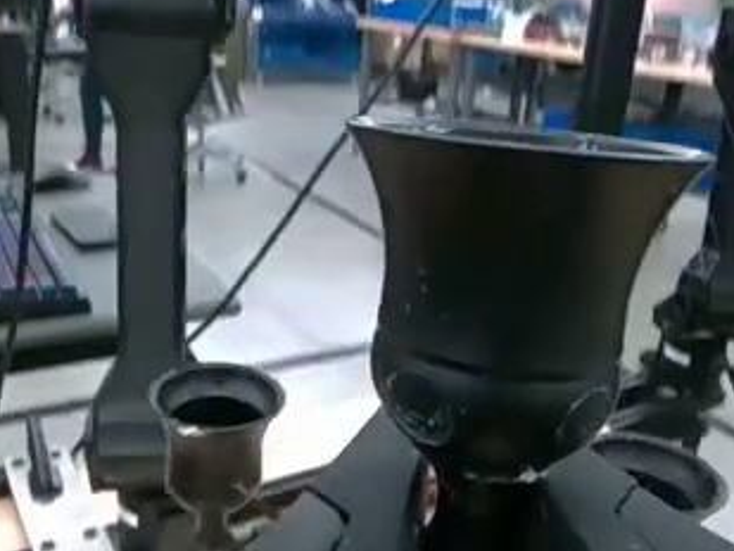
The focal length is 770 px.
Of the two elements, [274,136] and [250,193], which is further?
[274,136]

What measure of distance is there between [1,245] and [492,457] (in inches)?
35.91

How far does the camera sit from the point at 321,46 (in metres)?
6.084

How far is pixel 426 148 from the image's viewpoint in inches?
2.38

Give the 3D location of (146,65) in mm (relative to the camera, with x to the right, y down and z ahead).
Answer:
(-126, -120, 438)

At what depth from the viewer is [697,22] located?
3.980m

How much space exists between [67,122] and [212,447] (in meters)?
4.784

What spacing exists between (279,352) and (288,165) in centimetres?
242.7

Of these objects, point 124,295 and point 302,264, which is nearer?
point 124,295

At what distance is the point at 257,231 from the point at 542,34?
85.05 inches

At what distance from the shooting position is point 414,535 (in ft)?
0.230

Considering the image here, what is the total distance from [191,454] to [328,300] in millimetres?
3008

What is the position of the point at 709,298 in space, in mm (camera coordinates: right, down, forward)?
(361, 24, 810)

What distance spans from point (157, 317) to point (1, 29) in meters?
3.229

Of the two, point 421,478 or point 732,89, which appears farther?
point 732,89

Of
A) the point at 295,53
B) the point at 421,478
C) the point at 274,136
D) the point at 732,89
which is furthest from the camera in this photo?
the point at 295,53

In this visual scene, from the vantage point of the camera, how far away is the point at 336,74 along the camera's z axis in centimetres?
623.0

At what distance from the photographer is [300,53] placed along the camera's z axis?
6.082 m

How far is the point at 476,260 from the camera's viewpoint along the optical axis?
0.206 feet

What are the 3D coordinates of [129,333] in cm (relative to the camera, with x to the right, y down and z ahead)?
(-15.0, 3.7, 48.4)

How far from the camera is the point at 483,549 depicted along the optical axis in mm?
80

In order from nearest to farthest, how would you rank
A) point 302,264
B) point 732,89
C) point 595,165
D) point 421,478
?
point 595,165
point 421,478
point 732,89
point 302,264

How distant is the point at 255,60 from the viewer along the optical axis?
6052mm
